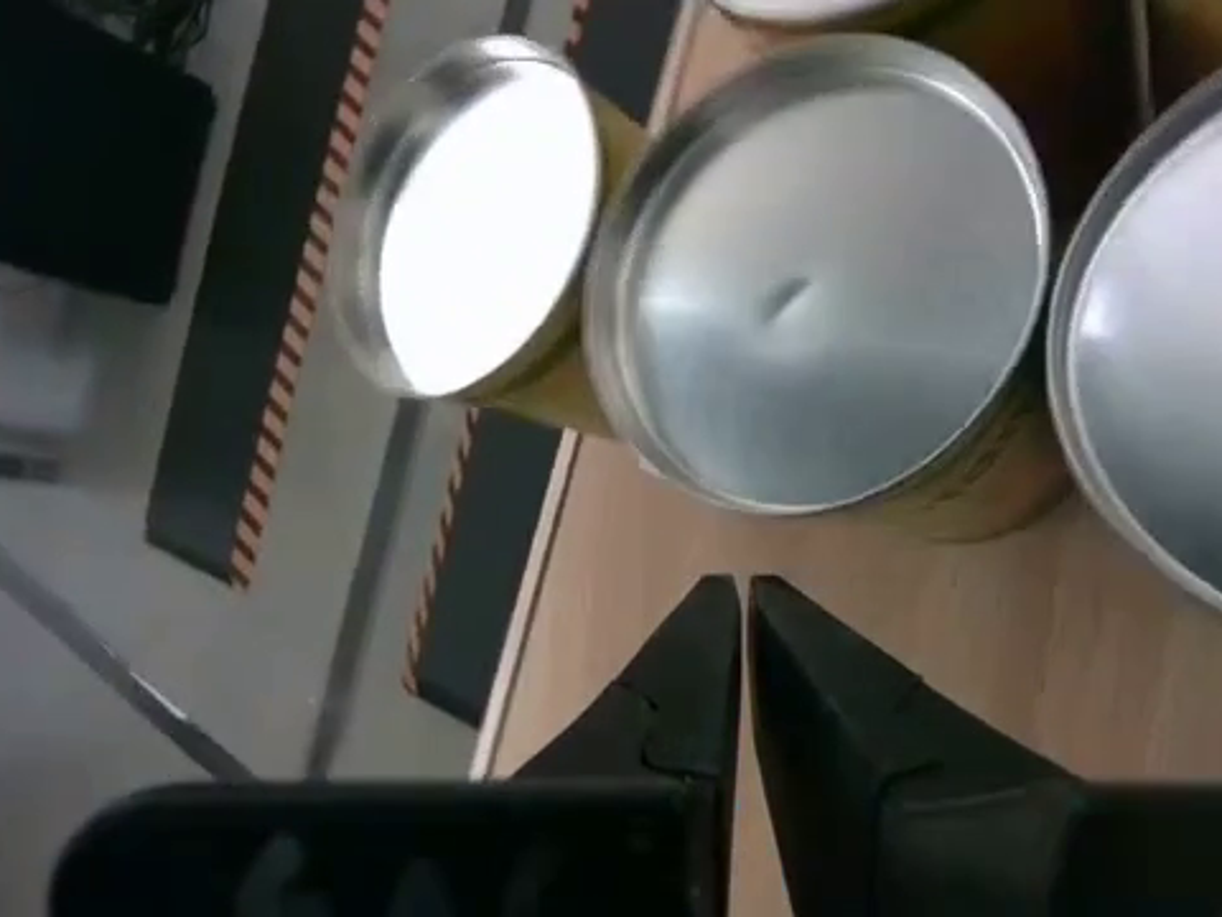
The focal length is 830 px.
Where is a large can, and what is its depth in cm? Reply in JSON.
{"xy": [821, 268], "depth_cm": 10.9}
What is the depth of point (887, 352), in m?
0.103
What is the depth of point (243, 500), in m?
1.759
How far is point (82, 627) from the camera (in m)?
2.101
